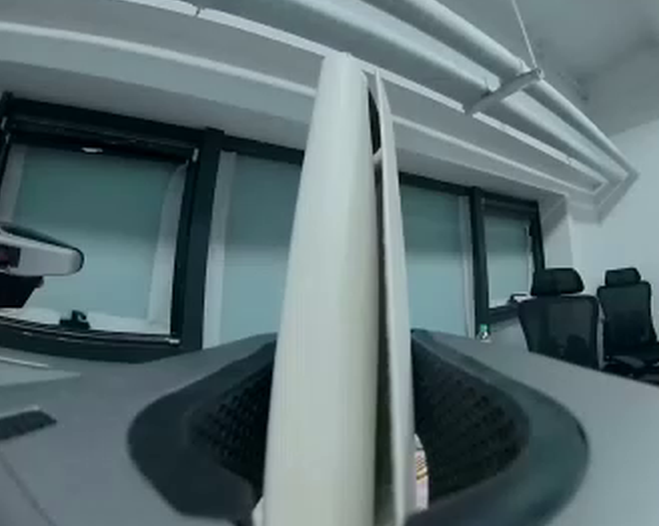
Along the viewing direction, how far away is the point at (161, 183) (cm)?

114 centimeters

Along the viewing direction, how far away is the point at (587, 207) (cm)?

228 centimeters

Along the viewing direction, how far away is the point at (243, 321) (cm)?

131 centimeters

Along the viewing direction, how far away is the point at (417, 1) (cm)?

65 centimeters

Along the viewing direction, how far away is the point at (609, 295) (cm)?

206 centimeters

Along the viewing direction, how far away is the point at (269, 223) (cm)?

136 centimeters

